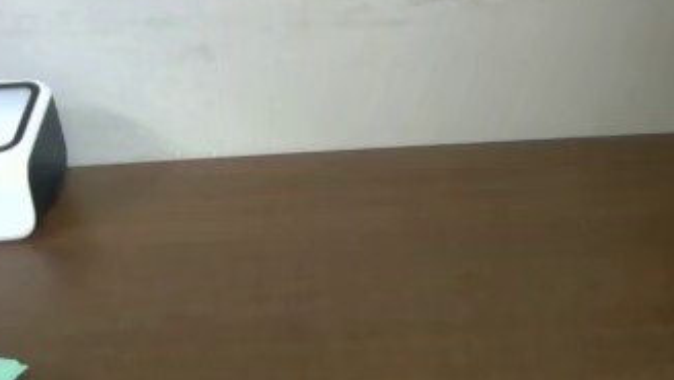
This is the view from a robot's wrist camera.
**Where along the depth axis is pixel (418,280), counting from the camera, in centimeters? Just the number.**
43.4

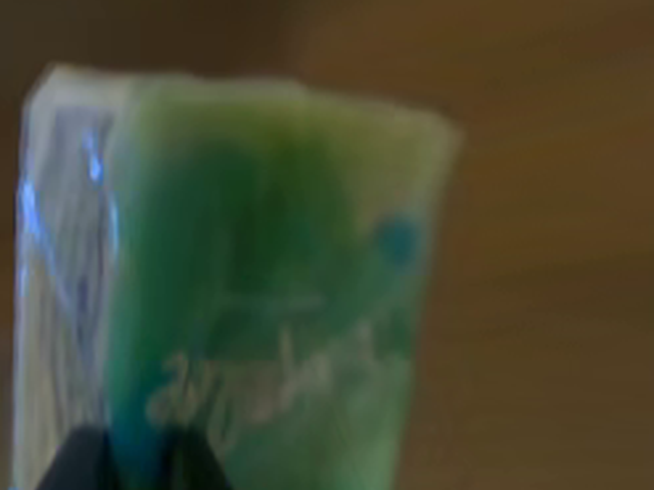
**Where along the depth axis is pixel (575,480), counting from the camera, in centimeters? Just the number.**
20.5

